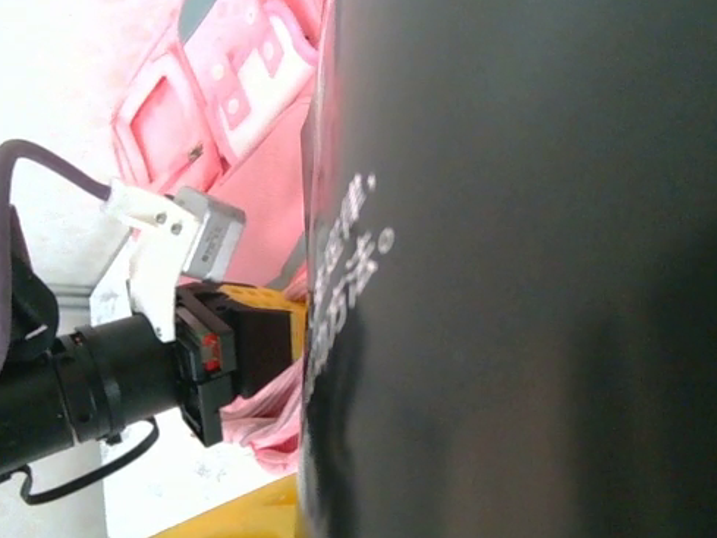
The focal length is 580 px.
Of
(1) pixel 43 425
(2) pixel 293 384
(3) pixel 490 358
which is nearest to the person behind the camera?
(3) pixel 490 358

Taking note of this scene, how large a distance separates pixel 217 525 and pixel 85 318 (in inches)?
37.40

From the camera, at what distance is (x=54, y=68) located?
546mm

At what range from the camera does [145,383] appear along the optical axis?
0.976 ft

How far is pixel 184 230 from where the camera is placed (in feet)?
0.968

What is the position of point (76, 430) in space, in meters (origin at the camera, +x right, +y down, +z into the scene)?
(-0.136, 0.078, 0.282)

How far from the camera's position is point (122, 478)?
74.2 cm

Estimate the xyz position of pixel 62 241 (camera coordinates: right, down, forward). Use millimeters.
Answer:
(-398, -37, 791)

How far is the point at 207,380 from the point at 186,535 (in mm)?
238

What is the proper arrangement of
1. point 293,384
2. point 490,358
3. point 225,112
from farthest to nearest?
point 225,112, point 293,384, point 490,358

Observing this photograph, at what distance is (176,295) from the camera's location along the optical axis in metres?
0.329

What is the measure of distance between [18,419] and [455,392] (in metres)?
0.278

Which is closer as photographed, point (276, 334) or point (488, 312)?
point (488, 312)

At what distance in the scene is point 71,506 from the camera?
80.2cm

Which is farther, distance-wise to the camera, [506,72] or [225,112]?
[225,112]

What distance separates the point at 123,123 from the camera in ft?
1.851

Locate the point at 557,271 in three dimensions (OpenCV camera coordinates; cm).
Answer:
(1.6, 0.0, 4.6)

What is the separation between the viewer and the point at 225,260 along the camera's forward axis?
1.020ft

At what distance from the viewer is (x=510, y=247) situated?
0.162ft

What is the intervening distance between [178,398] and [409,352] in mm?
283

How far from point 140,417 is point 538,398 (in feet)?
0.971

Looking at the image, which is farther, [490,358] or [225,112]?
[225,112]

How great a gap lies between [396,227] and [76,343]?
280 millimetres
